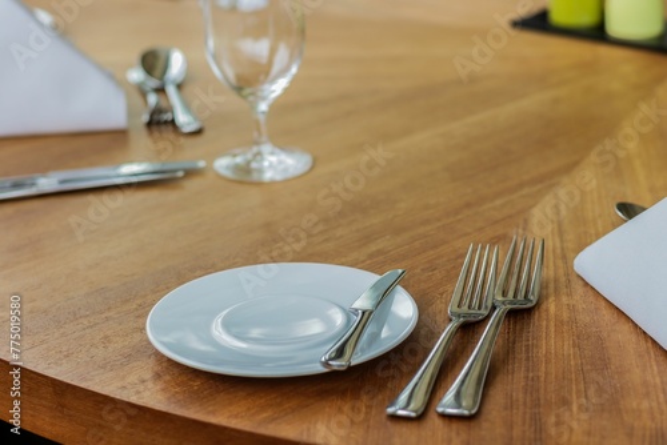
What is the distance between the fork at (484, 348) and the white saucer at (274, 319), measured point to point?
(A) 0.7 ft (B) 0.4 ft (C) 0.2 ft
(B) 0.4 ft
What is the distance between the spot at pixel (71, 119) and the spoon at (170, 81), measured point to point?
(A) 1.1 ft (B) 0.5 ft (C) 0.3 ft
(B) 0.5 ft
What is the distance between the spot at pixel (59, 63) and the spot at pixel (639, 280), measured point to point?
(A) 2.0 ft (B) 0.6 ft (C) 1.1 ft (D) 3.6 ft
(A) 2.0 ft
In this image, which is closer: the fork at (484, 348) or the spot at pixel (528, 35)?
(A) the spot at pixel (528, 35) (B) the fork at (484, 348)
(B) the fork at (484, 348)
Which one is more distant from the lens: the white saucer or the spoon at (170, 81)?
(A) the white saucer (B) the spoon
(B) the spoon
